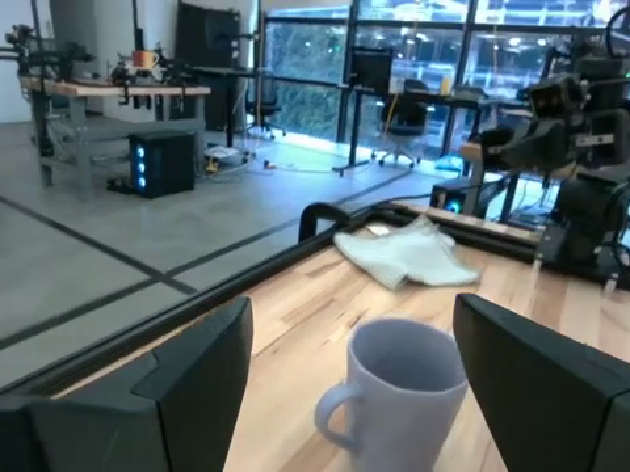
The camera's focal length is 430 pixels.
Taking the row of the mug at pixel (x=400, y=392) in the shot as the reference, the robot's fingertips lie above it.
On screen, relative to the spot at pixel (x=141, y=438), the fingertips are higher.
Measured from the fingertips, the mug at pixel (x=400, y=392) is 18.4 cm away.
